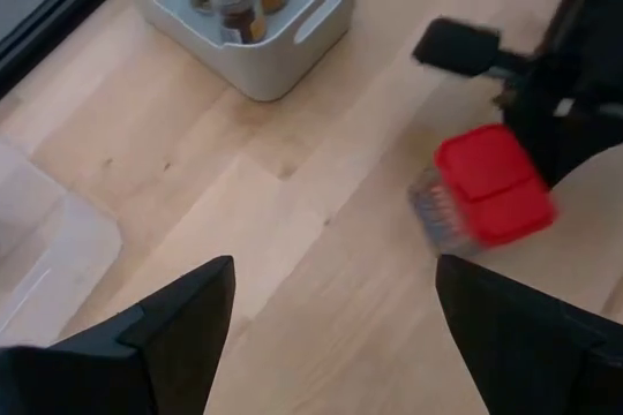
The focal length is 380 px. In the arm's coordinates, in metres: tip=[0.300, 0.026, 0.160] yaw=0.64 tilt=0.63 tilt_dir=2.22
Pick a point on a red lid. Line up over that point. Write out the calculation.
Red lid: at (493, 180)
Where the gripper would land: (315, 302)
Gap right in the image ≈ 0.097 m
Gap up in the image ≈ 0.062 m
Image right, in the arm's axes = (cos(yaw), sin(yaw)) = (cos(0.64), sin(0.64)) = (0.802, 0.597)
Image up, in the arm's axes = (-sin(yaw), cos(yaw)) = (-0.597, 0.802)
Move = gap right × image right + gap up × image up = 0.097 × (0.802, 0.597) + 0.062 × (-0.597, 0.802) = (0.041, 0.108) m
Target = tip + move = (0.300, 0.026) + (0.041, 0.108) = (0.341, 0.134) m
Length of the move = √(0.041² + 0.108²) = 0.116 m
Lined up to begin with (within 0.02 m)? 0.116 ≥ 0.02, so no
